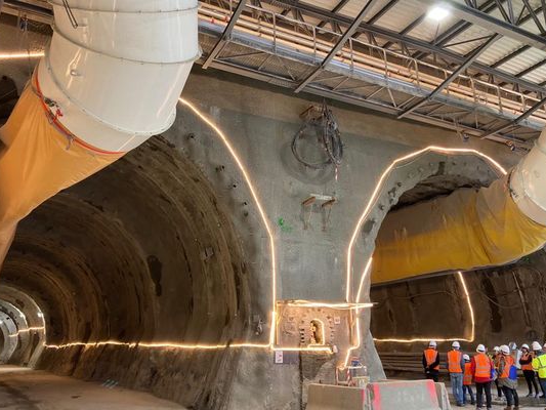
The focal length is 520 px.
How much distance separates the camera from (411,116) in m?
10.4

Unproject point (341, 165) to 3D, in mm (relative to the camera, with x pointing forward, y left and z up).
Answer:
(9955, -1320, 758)

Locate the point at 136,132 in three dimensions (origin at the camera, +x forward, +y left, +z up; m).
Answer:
(4.73, 1.24, 0.66)

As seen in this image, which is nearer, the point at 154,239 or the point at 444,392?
the point at 444,392

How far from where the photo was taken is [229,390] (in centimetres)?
778

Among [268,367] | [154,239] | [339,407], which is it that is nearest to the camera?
[339,407]

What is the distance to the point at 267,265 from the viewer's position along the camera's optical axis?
8.63 m

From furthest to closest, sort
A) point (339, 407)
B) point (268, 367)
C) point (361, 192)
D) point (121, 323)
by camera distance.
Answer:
1. point (121, 323)
2. point (361, 192)
3. point (268, 367)
4. point (339, 407)

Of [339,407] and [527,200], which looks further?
[527,200]

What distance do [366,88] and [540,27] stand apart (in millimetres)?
2922

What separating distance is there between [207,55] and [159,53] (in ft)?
14.0

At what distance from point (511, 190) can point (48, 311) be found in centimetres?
1974

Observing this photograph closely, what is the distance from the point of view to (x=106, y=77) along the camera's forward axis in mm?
4179

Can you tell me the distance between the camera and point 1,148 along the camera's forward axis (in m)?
6.08

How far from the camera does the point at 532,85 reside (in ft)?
37.5

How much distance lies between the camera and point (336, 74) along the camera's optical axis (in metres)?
8.85

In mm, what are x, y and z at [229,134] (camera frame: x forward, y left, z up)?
(8985, 745, 1215)

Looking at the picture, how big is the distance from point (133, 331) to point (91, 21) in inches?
426

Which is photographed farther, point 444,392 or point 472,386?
point 472,386

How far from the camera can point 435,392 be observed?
22.2ft

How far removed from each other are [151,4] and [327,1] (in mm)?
6389

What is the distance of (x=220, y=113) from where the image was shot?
29.6 feet

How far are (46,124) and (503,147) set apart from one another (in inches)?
417
